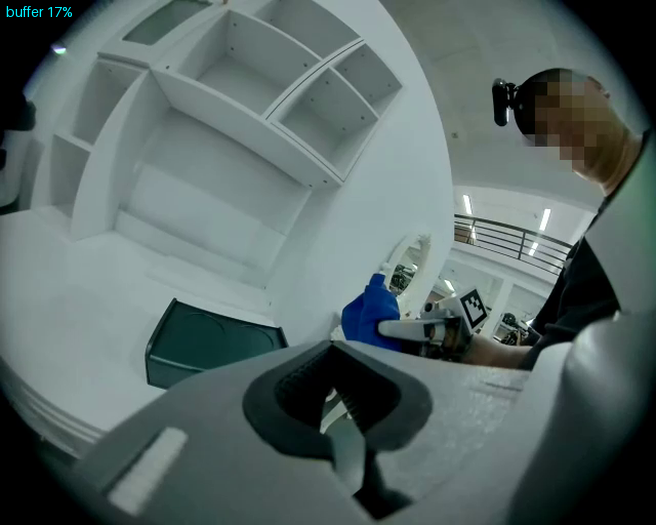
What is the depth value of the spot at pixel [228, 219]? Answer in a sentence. The picture puts the spot at pixel [228, 219] at a depth of 20.8 inches.
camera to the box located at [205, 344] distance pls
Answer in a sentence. The distance between the lens and the box located at [205, 344] is 7.7 inches.
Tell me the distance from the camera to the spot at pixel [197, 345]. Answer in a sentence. The distance from the camera to the spot at pixel [197, 345] is 7.2 inches.
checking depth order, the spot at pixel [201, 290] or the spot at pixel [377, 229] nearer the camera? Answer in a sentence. Of the spot at pixel [377, 229] and the spot at pixel [201, 290], the one nearer the lens is the spot at pixel [201, 290].
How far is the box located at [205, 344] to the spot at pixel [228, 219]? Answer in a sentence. The box located at [205, 344] and the spot at pixel [228, 219] are 19.4 inches apart.
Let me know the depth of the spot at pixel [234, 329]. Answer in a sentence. The spot at pixel [234, 329] sits 10.5 inches from the camera.
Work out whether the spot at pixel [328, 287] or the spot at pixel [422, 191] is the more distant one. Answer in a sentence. Of the spot at pixel [328, 287] and the spot at pixel [422, 191], the more remote from the camera is the spot at pixel [422, 191].
